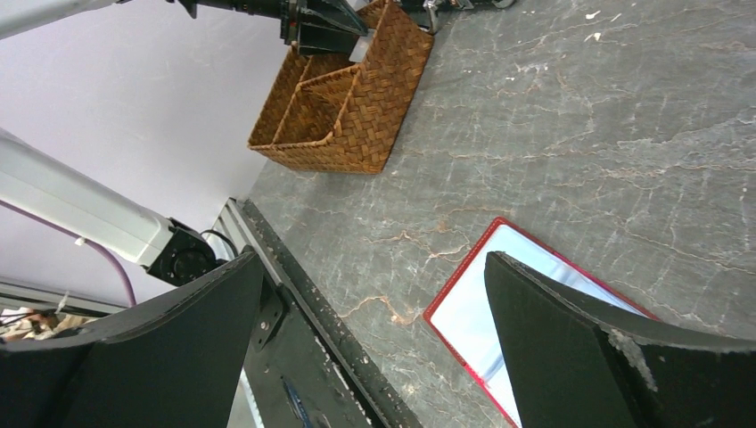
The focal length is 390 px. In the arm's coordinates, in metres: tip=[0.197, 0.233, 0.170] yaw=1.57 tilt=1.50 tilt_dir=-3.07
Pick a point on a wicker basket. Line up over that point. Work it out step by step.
Wicker basket: at (357, 116)
Where the gripper would land: (548, 341)
Gap right in the picture ≈ -0.118 m
Gap up in the picture ≈ 0.247 m
Picture right, in the arm's axes = (cos(yaw), sin(yaw)) = (cos(1.57), sin(1.57)) = (0.001, 1.000)
Picture up, in the arm's axes = (-sin(yaw), cos(yaw)) = (-1.000, 0.001)
Move = gap right * picture right + gap up * picture up = -0.118 * (0.001, 1.000) + 0.247 * (-1.000, 0.001) = (-0.247, -0.118) m
Target = tip + move = (0.197, 0.233) + (-0.247, -0.118) = (-0.050, 0.115) m
Distance to move = sqrt((-0.247)^2 + (-0.118)^2) = 0.274 m
Lined up before the move (within 0.02 m)? 0.274 >= 0.02, so no
